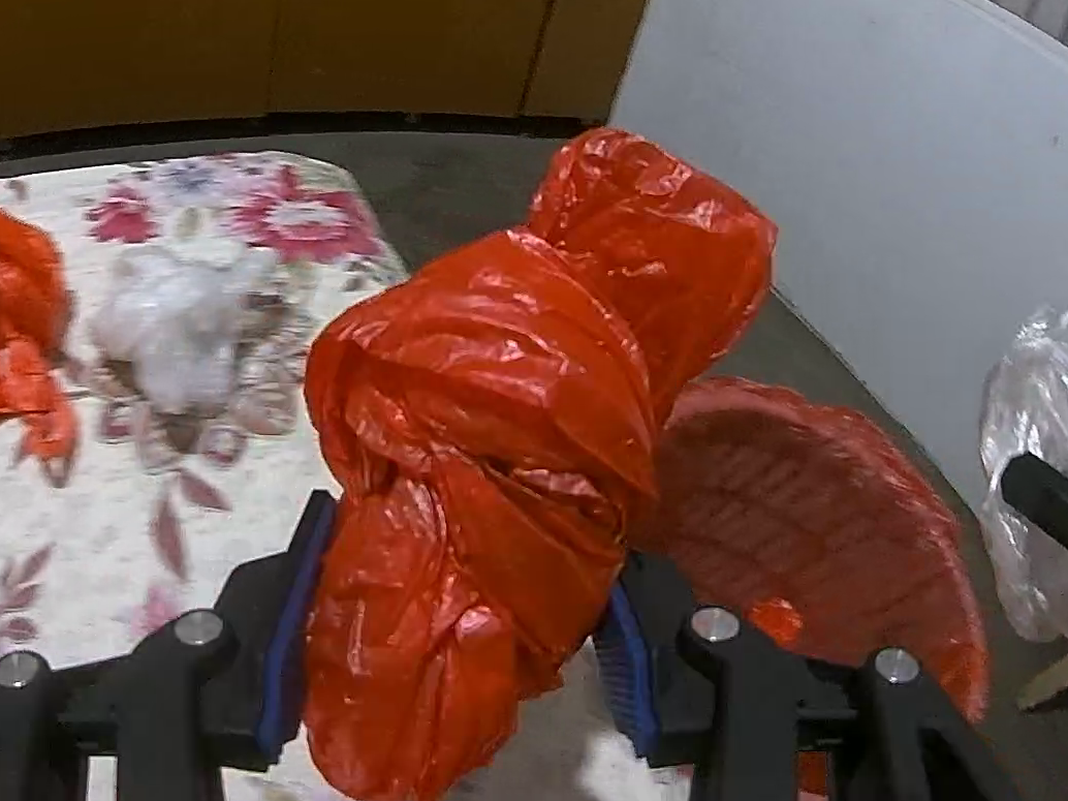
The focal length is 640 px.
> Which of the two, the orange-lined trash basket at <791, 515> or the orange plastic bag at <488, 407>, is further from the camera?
The orange-lined trash basket.
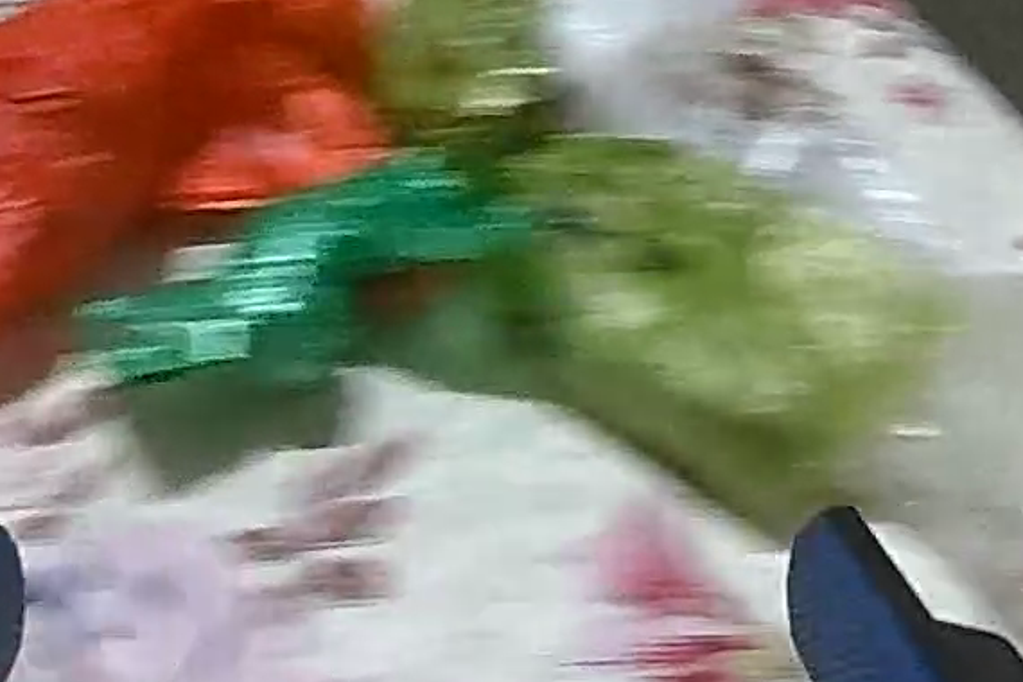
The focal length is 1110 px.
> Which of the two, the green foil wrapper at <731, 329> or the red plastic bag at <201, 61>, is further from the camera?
The red plastic bag.
